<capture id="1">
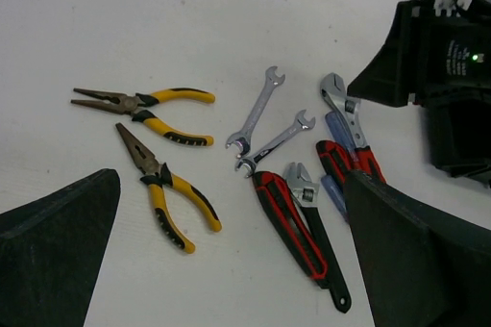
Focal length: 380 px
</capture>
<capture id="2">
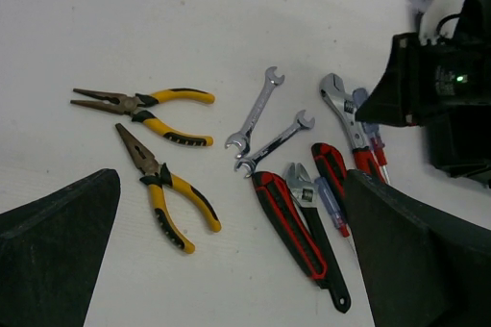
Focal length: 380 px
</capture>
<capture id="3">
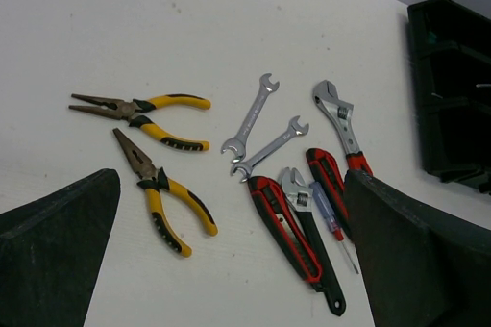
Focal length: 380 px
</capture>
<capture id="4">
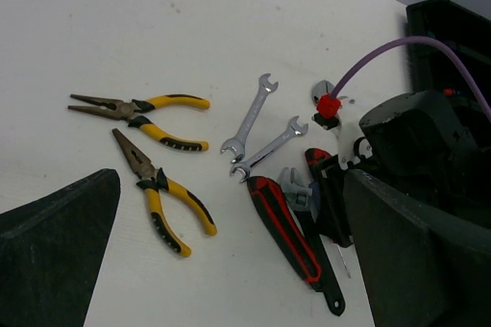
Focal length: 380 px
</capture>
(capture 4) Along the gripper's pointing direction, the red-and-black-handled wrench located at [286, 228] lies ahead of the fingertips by 11.9 cm.
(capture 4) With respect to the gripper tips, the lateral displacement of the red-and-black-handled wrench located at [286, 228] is 5.6 cm to the right.
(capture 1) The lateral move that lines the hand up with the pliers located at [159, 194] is 8.6 cm to the left.
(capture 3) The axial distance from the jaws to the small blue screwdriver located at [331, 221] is 14.5 cm.
